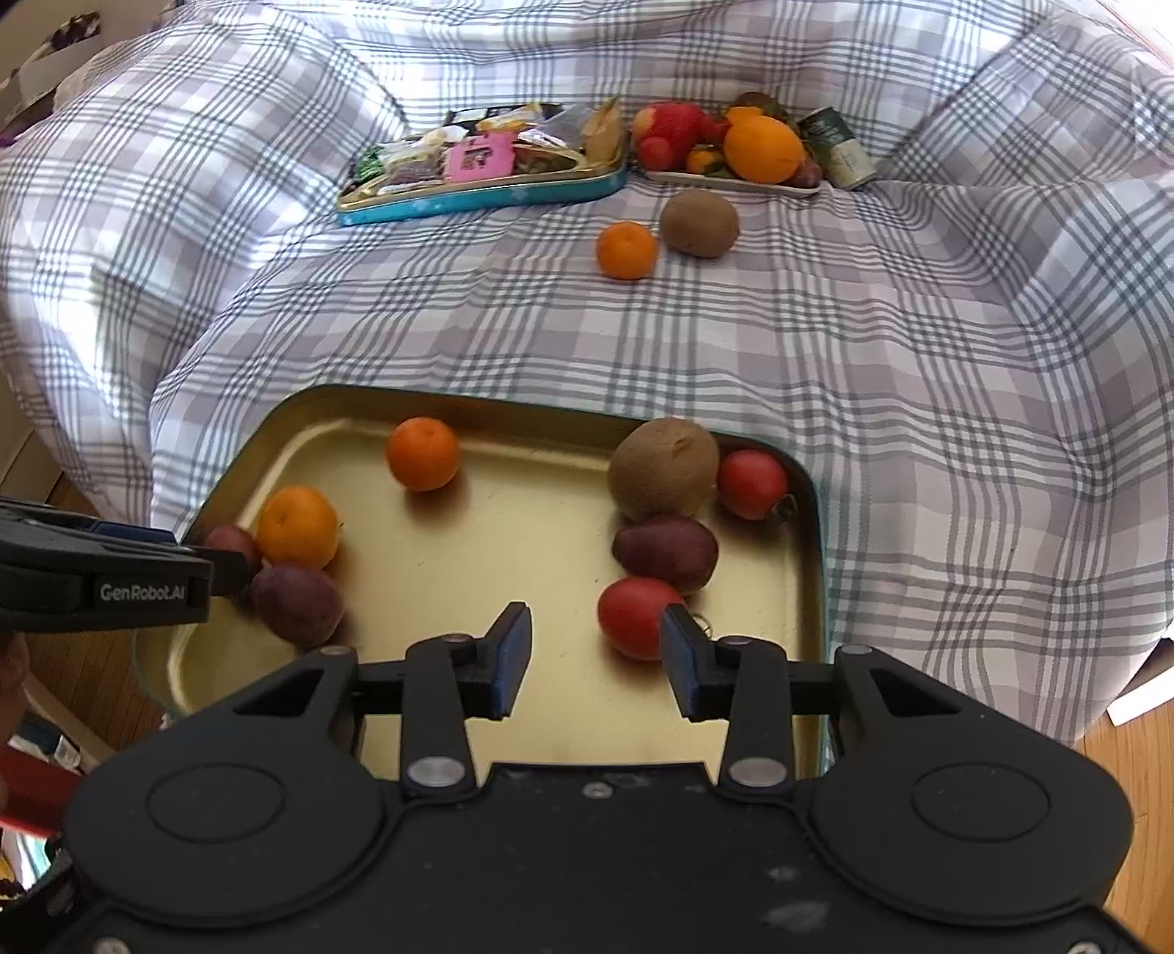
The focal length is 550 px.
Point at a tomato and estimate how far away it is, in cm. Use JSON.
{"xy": [637, 615], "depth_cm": 21.1}
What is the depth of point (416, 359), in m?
0.33
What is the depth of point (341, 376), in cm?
32.5
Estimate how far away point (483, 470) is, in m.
0.29
